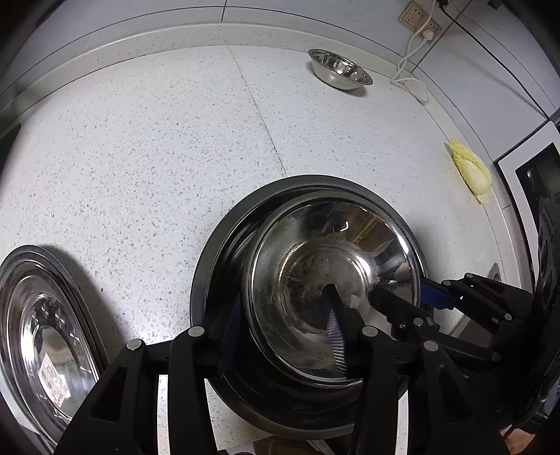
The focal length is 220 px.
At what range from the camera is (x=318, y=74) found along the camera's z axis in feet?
0.95

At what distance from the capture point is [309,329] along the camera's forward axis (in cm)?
13.7

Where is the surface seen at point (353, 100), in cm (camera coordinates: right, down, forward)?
(12.8, -24.3, 31.2)

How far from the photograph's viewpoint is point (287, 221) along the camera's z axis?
5.31 inches

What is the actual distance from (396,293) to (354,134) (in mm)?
227

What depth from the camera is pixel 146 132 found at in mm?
186

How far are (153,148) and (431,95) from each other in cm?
70.6

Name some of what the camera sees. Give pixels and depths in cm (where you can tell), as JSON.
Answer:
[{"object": "yellow cabbage leaf", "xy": [471, 170]}, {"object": "white cable", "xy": [402, 63]}, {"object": "smaller steel bowl", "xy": [340, 68], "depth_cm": 31.0}, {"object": "steel plate", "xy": [42, 336]}, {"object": "oven", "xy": [536, 175]}, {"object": "larger dark-rimmed basin", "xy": [224, 252], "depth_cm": 12.8}]

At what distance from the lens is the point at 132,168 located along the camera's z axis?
0.556 feet

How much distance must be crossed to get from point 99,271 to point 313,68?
0.43 m

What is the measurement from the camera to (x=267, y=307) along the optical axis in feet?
0.41

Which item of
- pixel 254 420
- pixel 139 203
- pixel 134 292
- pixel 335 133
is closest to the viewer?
pixel 254 420

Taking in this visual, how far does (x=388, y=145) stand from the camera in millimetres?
291

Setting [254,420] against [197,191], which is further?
[197,191]

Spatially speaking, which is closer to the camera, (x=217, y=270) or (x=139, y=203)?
(x=217, y=270)

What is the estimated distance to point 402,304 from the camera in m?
0.13

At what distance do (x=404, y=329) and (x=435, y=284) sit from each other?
0.06 m

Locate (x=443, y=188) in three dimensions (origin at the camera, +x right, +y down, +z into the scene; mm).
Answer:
(306, -91, 312)
